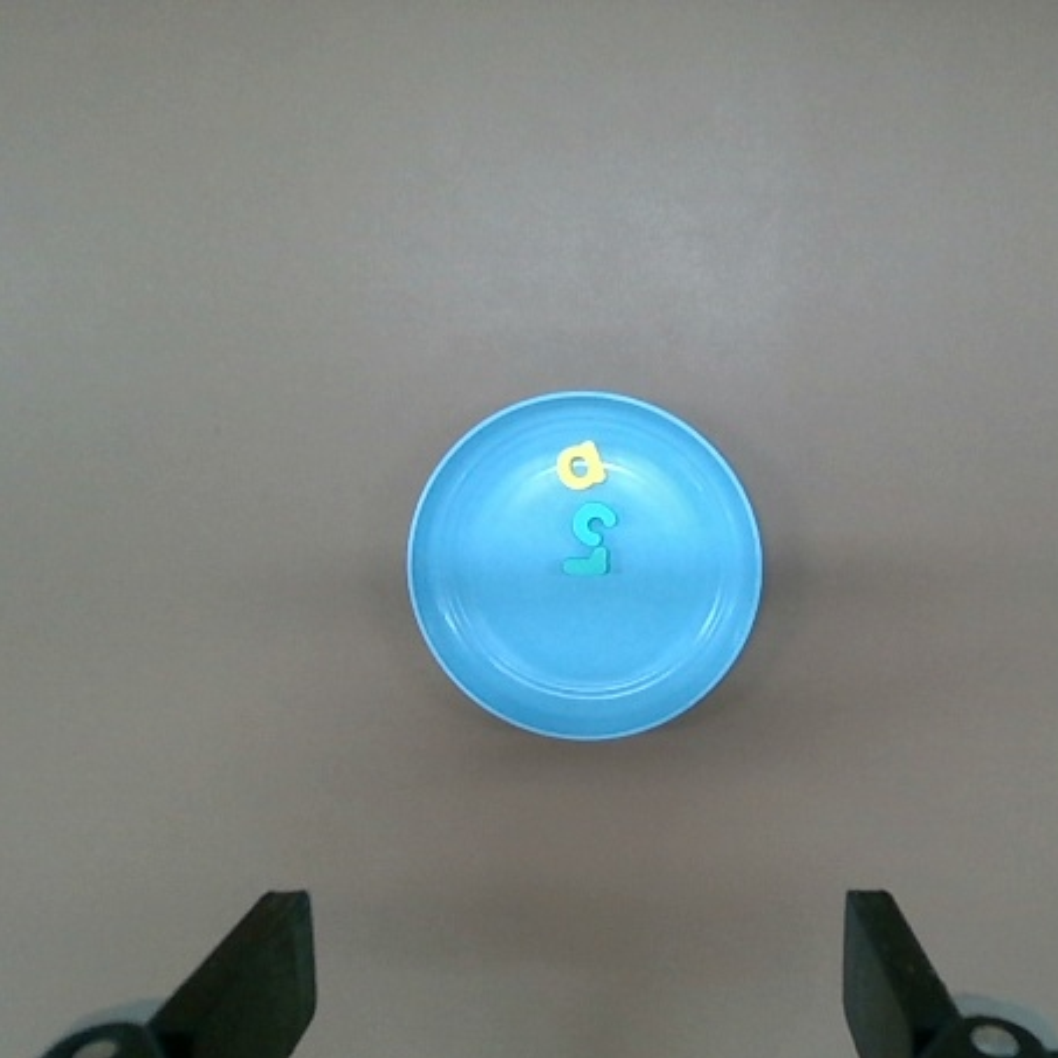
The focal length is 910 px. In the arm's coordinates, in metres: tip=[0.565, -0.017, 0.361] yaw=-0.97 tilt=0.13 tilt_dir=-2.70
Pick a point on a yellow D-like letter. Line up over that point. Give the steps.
Yellow D-like letter: at (581, 464)
Spot straight below the gripper: (633, 541)
Offset right in the image ≈ -0.028 m
Offset up in the image ≈ 0.044 m
Image right, in the arm's axes = (cos(yaw), sin(yaw)) = (cos(-0.97), sin(-0.97)) = (0.565, -0.825)
Image up, in the arm's axes = (-sin(yaw), cos(yaw)) = (0.825, 0.565)
Move = offset right × image right + offset up × image up = -0.028 × (0.565, -0.825) + 0.044 × (0.825, 0.565) = (0.020, 0.048) m
Goal = tip + move = (0.565, -0.017) + (0.020, 0.048) = (0.585, 0.031) m
Length of the move = √(0.020² + 0.048²) = 0.052 m
Lined up already (within 0.02 m)? 0.052 ≥ 0.02, so no
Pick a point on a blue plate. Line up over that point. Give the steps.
Blue plate: at (562, 667)
Spot straight below the gripper: (633, 541)
Offset right in the image ≈ -0.043 m
Offset up in the image ≈ -0.074 m
Image right, in the arm's axes = (cos(yaw), sin(yaw)) = (cos(-0.97), sin(-0.97)) = (0.565, -0.825)
Image up, in the arm's axes = (-sin(yaw), cos(yaw)) = (0.825, 0.565)
Move = offset right × image right + offset up × image up = -0.043 × (0.565, -0.825) + (-0.074) × (0.825, 0.565) = (-0.085, -0.006) m
Goal = tip + move = (0.565, -0.017) + (-0.085, -0.006) = (0.480, -0.023) m
Length of the move = √((-0.085)² + (-0.006)²) = 0.085 m
Lined up already (within 0.02 m)? 0.085 ≥ 0.02, so no
